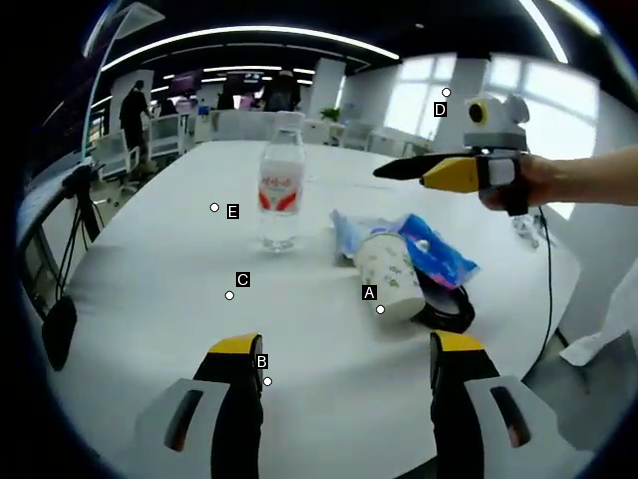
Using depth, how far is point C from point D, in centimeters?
373.2 centimetres

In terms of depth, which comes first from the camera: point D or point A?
point A

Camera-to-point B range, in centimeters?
14.1 centimetres

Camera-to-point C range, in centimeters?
20.3 centimetres

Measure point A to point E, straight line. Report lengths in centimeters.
33.6 centimetres

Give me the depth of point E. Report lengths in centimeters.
34.0 centimetres

